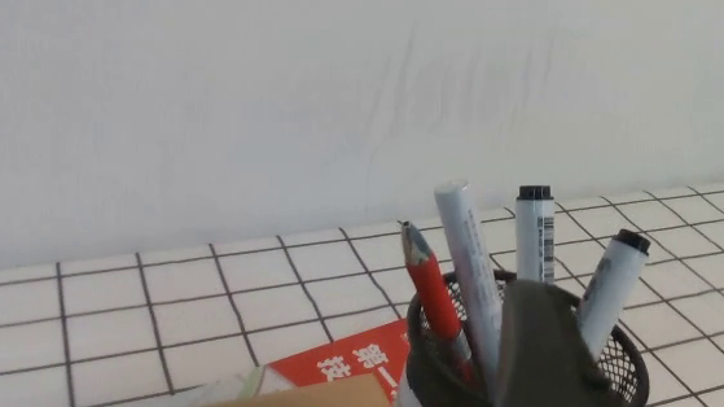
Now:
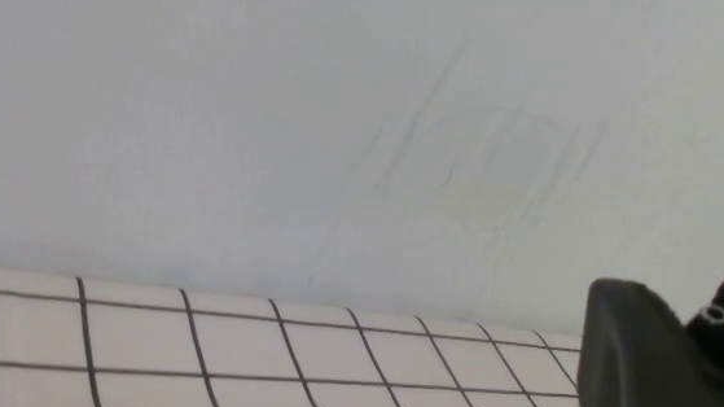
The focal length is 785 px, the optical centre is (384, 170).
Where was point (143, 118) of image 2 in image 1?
[215, 132]
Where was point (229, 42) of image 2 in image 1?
[252, 68]
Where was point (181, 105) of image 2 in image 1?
[237, 117]
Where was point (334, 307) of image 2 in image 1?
[388, 222]
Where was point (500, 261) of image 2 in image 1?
[504, 157]
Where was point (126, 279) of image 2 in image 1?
[241, 237]
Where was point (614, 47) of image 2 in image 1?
out of view
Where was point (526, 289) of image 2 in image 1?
[534, 172]
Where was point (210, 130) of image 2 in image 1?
[260, 127]
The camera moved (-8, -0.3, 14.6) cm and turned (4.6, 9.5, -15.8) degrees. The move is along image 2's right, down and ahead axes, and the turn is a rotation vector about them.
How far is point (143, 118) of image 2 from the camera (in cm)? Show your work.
In image 1: (215, 132)
Lens distortion: small
Without the rotation = (215, 132) rotated by (-4.6, -9.5, 15.8) degrees = (84, 129)
Disparity in x = 84 − 143 = -59 px
Pixels from centre = 84 − 384 = -300 px
Depth = (focal length × move right − pixels from centre × move ahead) / disparity = (785 × (-8) − (-300) × 14.6) / (-59) = (-6280 − (-4380)) / (-59) = -1900 / (-59) = 32.2 cm
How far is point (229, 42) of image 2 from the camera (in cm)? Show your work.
In image 1: (252, 68)
Lens distortion: small
Without the rotation = (252, 68) rotated by (-4.6, -9.5, 15.8) degrees = (142, 77)
Disparity in x = 142 − 229 = -87 px
Pixels from centre = 142 − 384 = -242 px
Depth = (focal length × move right − pixels from centre × move ahead) / disparity = (785 × (-8) − (-242) × 14.6) / (-87) = (-6280 − (-3533.2)) / (-87) = -2746.8 / (-87) = 31.6 cm
